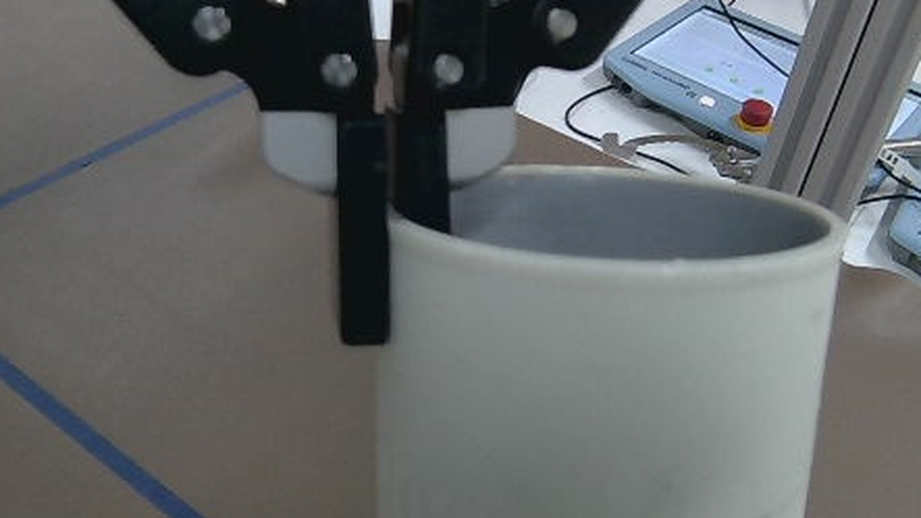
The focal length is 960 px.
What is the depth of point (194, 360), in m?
0.511
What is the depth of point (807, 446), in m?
0.169
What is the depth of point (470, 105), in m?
0.163
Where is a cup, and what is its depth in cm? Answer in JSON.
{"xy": [601, 360], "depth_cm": 14.7}
